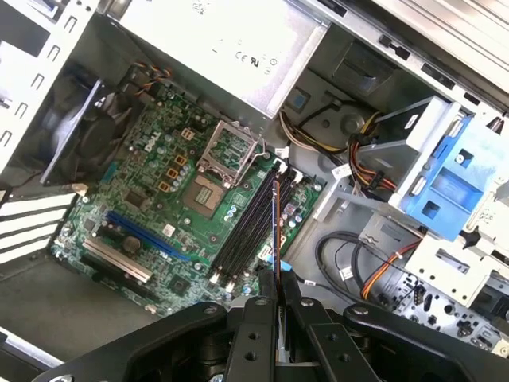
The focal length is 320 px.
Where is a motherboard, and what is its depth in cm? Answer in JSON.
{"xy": [173, 236], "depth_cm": 37.9}
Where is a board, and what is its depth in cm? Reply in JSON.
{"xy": [165, 145], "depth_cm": 37.0}
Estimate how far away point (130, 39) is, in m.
0.249
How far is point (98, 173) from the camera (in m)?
0.309
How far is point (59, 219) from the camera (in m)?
0.366
